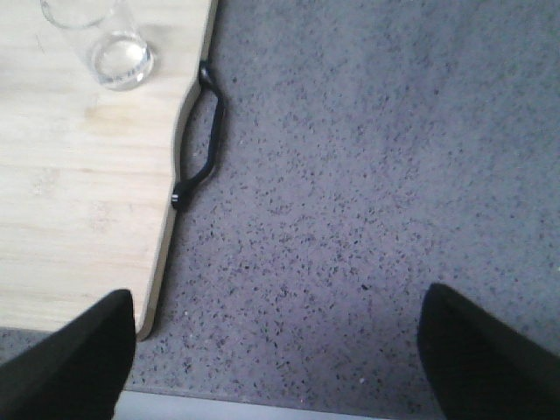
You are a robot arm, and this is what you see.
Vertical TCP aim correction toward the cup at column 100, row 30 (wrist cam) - Up
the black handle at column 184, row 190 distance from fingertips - 175 mm
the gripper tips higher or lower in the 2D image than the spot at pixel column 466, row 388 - Higher
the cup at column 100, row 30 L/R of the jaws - Left
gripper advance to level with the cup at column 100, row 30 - 184 mm
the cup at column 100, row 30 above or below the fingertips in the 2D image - Above
